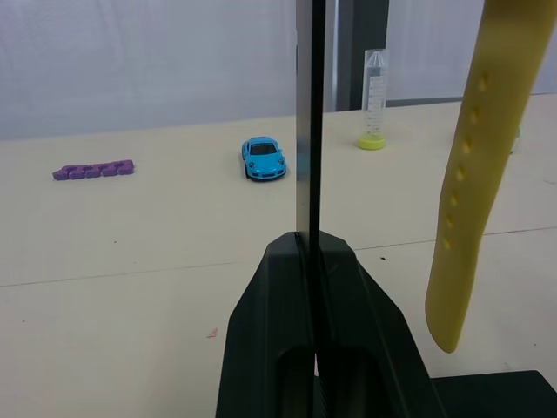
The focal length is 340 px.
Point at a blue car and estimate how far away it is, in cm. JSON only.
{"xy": [262, 154], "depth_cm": 39.9}
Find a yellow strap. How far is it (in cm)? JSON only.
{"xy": [515, 26], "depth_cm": 5.2}
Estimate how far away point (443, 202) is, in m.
0.08
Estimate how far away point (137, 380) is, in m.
0.17
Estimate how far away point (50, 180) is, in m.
0.42
